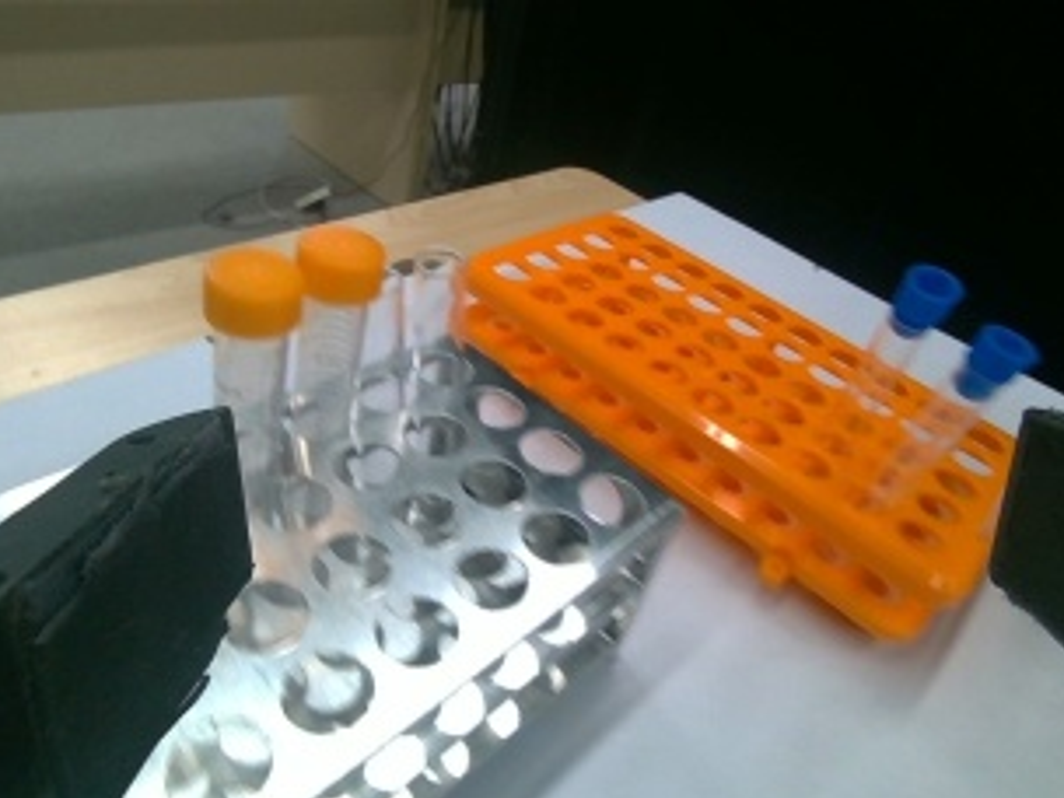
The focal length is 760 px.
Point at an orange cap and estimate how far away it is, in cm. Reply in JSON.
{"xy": [253, 278], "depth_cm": 16.2}
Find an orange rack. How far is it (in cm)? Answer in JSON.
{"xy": [694, 376], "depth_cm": 31.5}
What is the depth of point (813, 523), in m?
0.275
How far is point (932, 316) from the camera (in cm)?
24.0
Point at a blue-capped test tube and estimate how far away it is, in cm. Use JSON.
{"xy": [1006, 355], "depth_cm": 22.0}
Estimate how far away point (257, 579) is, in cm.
17.0
